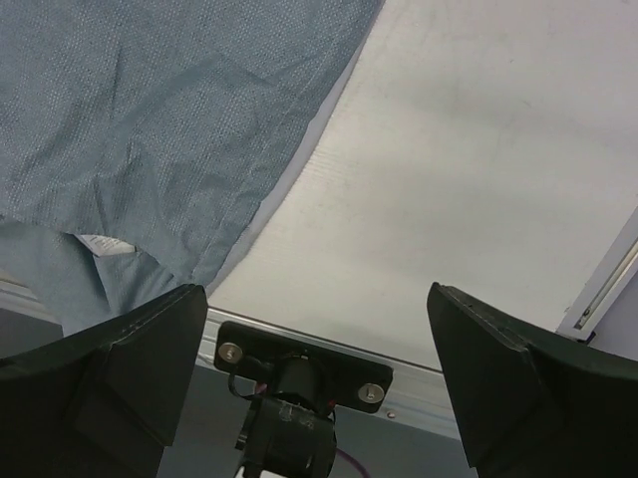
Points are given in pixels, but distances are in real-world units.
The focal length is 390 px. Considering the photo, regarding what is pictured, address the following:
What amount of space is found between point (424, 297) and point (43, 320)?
45.0 cm

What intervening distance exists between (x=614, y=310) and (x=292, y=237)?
31.8 cm

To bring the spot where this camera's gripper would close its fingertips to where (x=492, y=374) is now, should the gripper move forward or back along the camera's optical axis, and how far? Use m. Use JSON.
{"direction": "back", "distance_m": 0.053}

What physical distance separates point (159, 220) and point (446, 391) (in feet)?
1.147

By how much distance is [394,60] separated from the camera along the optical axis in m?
0.296

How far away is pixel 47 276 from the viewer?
0.398 metres

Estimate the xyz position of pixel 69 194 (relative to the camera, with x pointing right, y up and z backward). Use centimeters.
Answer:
(-20.9, 3.6, -32.8)

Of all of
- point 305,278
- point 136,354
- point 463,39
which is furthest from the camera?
point 305,278

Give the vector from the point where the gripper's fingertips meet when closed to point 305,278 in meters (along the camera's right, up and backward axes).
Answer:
(-0.008, -0.022, -0.245)

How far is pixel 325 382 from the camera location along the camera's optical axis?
0.434 meters

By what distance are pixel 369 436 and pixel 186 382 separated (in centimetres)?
41.8

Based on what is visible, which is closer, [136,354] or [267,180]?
[136,354]

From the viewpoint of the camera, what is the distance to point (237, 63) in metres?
0.300

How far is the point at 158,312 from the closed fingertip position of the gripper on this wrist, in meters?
0.058

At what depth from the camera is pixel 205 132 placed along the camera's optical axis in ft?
1.027

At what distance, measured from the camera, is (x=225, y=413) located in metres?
0.502

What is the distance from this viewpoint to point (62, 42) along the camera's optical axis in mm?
303

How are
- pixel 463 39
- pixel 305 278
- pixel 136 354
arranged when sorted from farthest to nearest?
pixel 305 278
pixel 463 39
pixel 136 354

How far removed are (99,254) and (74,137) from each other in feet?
0.362

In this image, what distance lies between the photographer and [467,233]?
34.9 cm

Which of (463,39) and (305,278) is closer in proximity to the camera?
(463,39)

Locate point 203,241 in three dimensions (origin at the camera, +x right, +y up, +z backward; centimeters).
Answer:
(-10.5, -0.4, -36.4)

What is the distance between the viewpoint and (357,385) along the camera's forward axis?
436 mm

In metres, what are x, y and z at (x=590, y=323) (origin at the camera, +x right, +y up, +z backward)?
(0.268, -0.084, -0.380)

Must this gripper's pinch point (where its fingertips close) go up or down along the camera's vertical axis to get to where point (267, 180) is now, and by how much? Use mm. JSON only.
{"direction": "up", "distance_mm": 68}

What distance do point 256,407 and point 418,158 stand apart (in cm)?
24.9
